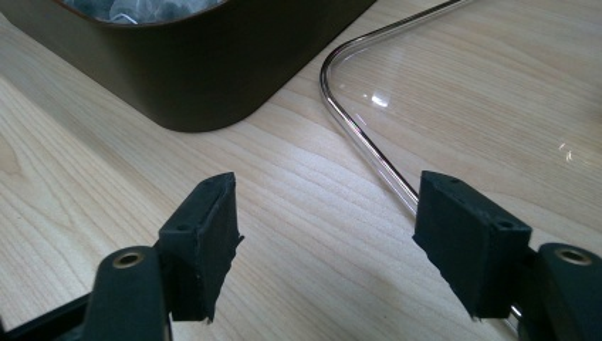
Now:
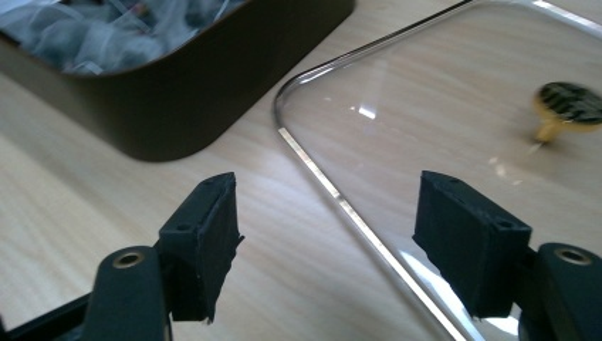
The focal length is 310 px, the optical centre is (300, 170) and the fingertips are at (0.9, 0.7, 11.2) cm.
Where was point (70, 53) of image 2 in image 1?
[104, 5]
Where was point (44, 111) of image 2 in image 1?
[70, 73]
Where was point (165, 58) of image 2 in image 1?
[209, 12]
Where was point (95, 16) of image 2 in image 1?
out of view
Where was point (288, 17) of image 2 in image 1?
out of view
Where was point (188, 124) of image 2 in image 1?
[229, 90]
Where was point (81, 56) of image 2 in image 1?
[115, 7]
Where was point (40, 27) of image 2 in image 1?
out of view
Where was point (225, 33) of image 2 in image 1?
out of view
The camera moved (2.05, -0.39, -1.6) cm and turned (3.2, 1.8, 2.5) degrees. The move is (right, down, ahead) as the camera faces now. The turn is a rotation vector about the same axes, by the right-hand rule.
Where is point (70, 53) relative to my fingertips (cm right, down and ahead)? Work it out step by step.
Match in image 1: (104, 5)
Lens distortion: small
With the camera's turn undone = (104, 5) rotated by (-3.2, -1.8, -2.5) degrees = (89, 32)
Shift in y = 32 - 53 = -21 px
Pixels from centre = 32 - 170 = -138 px
Depth = (focal length × move down - pixels from centre × move ahead) / shift = (310 × (-0.39) - (-138) × (-1.6)) / (-21) = (-120.9 - 220.8) / (-21) = -341.7 / (-21) = 16.3 cm
Right of the camera ≈ -12.3 cm
Down from the camera ≈ -6.2 cm
Offset = (right, down, depth) - fingertips = (-12.3, -6.2, 16.3) - (0.9, 0.7, 11.2) = (-13.2, -6.9, 5.1) cm
Would closing now pinch that exact spot? no
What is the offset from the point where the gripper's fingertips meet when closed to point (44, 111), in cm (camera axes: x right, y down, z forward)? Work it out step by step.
Match in image 1: (70, 73)
Lens distortion: small
With the camera's turn undone = (70, 73) rotated by (-3.2, -1.8, -2.5) degrees = (54, 100)
Shift in y = 100 - 111 = -11 px
Pixels from centre = 100 - 170 = -70 px
Depth = (focal length × move down - pixels from centre × move ahead) / shift = (310 × (-0.39) - (-70) × (-1.6)) / (-11) = (-120.9 - 112) / (-11) = -232.9 / (-11) = 21.2 cm
Right of the camera ≈ -17.7 cm
Down from the camera ≈ -4.1 cm
Offset = (right, down, depth) - fingertips = (-17.7, -4.1, 21.2) - (0.9, 0.7, 11.2) = (-18.6, -4.8, 10.0) cm
Would closing now pinch that exact spot? no
